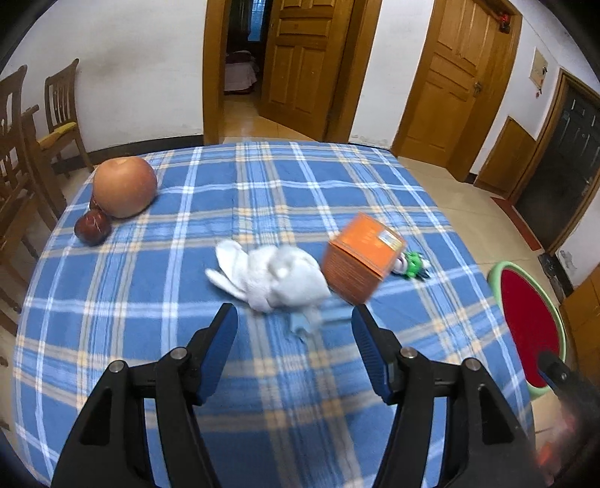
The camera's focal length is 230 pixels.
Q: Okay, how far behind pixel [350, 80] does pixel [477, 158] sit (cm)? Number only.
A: 47.5
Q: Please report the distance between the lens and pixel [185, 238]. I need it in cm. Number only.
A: 19.8
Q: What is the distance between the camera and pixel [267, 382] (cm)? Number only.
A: 13.2
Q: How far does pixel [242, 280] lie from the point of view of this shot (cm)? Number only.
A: 15.2
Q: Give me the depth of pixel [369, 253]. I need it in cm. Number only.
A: 14.7
